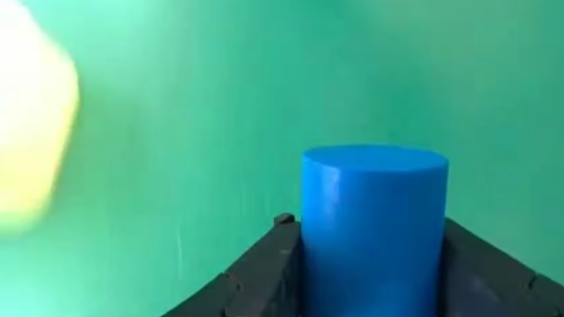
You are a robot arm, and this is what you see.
Of point x=544, y=296 and point x=180, y=193, which one is farther from the camera? Tell me briefly. -> Point x=180, y=193, I'd say.
Quick one: depth of point x=96, y=117? Answer in a sentence. -> Point x=96, y=117 sits about 301 mm away.
Which is farther away in this picture, point x=262, y=39 or point x=248, y=197? Answer in a sentence. -> Point x=262, y=39 is further.
Compute the depth of point x=392, y=255 in camera coordinates. Tell me briefly. -> Roughly 84 mm.
What's the distance from my viewpoint to point x=313, y=247? Answer in a sentence. -> Point x=313, y=247 sits about 91 mm away.
Could you tell me how far apart point x=180, y=193 and point x=544, y=296 really are? Tell me briefly. -> Estimated: 213 mm.
How much is the distance from point x=392, y=255 to point x=313, y=247? Tell me briefly. -> roughly 16 mm
